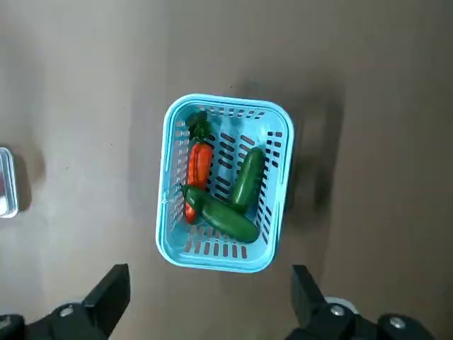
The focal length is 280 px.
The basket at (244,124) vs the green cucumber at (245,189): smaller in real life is the green cucumber.
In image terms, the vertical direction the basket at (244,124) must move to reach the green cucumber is down.
